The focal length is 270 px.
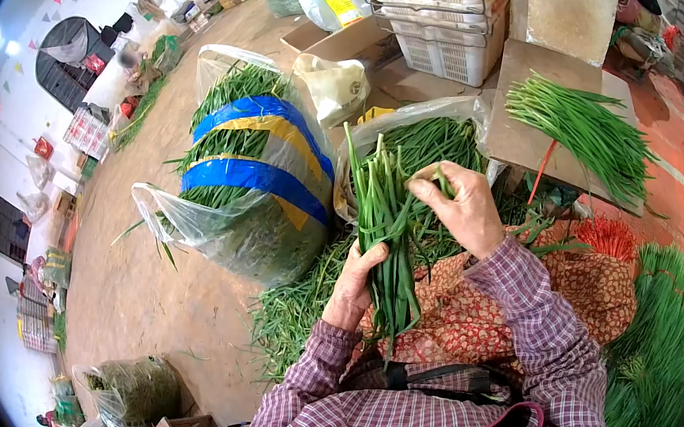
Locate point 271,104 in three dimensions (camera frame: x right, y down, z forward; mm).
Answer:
(-169, -257, 581)

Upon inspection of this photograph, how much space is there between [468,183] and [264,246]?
50.0 centimetres

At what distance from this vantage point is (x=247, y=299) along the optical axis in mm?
998

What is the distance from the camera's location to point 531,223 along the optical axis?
0.362 metres

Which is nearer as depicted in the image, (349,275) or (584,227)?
(349,275)

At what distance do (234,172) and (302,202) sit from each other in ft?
0.654

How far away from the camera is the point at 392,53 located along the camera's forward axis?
1.127 m

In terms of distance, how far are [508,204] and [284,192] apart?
2.210 ft

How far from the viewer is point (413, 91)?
1079 mm

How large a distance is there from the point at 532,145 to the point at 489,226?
0.348 meters

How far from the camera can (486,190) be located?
0.820ft

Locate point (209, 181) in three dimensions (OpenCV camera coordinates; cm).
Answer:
(-29.2, -6.8, 53.4)

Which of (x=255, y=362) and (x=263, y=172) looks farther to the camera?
(x=255, y=362)

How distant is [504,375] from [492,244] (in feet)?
0.828

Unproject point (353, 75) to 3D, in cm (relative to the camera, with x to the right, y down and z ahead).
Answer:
(3.5, -50.0, 87.2)

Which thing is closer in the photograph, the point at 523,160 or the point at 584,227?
the point at 523,160

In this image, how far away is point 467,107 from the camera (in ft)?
1.959

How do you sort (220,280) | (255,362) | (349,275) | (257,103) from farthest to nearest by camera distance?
(220,280), (255,362), (257,103), (349,275)

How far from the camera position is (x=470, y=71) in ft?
2.901

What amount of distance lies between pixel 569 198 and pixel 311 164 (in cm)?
67.5

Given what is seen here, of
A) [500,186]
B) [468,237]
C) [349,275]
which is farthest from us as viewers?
[500,186]

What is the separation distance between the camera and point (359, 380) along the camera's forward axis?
0.390 meters

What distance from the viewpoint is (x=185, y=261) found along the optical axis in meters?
1.252
